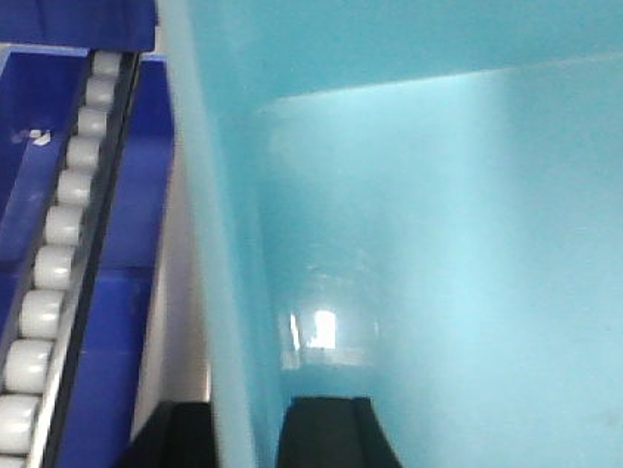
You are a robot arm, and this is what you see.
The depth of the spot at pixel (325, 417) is 4 in.
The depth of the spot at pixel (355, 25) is 7 in.
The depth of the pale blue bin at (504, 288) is 7 in.
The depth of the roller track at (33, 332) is 16 in.
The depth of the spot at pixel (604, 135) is 8 in.
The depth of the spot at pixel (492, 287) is 7 in.
